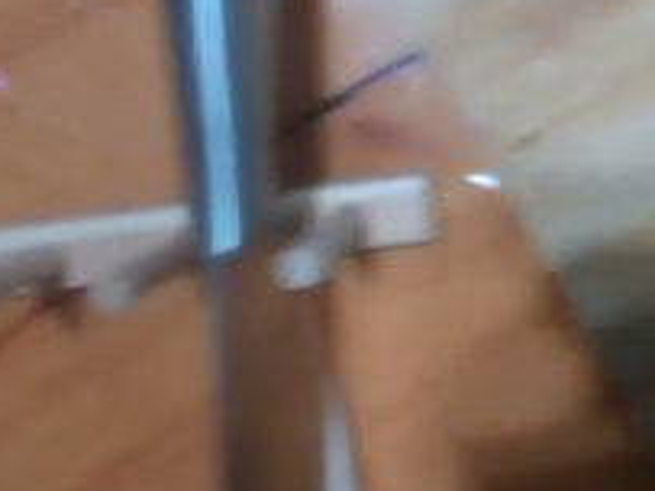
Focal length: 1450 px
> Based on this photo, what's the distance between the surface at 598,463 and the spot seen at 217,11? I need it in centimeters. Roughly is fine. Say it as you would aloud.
nineteen centimetres
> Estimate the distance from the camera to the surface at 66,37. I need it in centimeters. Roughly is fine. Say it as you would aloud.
forty-three centimetres
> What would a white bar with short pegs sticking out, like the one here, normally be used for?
It looks like a peg rack, which is normally used for hanging things up.
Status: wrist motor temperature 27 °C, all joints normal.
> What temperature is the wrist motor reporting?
27 °C
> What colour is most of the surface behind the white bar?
Orange-brown
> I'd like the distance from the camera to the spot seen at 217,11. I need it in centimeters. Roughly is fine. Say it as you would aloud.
thirty-three centimetres
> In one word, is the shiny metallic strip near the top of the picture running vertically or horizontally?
Vertically
